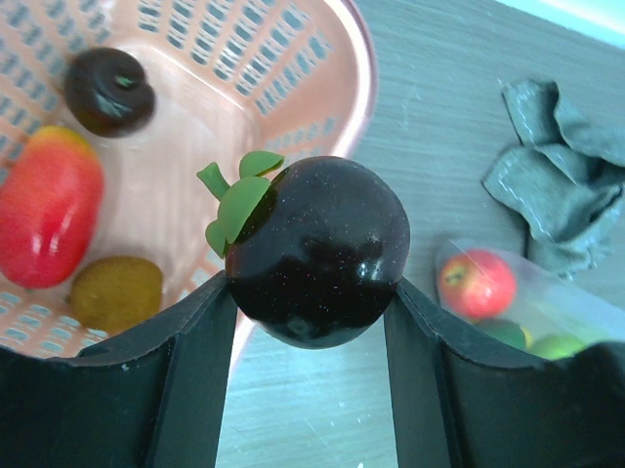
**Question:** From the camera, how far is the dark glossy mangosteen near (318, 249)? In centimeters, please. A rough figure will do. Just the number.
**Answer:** 11

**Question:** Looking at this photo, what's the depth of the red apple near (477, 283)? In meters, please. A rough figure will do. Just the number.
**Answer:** 0.42

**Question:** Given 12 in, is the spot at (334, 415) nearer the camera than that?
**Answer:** Nope

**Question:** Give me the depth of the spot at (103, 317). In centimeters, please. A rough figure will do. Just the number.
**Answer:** 29

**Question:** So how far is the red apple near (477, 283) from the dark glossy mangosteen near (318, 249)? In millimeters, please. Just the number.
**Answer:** 355

